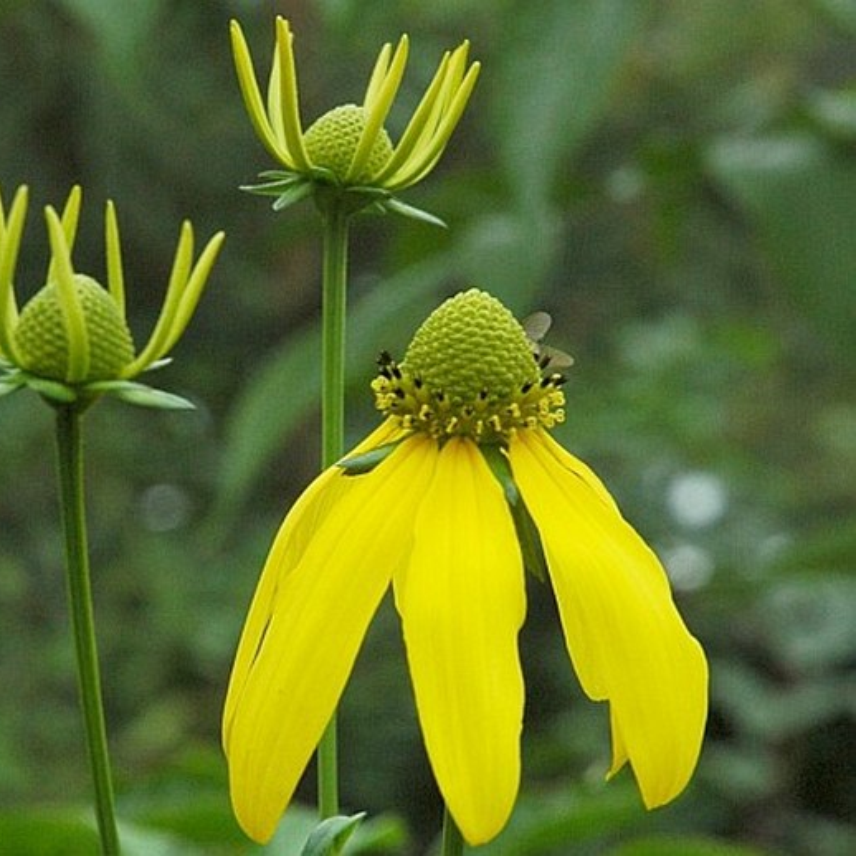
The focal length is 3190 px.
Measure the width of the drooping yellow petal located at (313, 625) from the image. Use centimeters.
1.1 cm.
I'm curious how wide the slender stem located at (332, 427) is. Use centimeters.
0.2 cm.
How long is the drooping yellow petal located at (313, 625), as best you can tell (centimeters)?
4.3 cm.
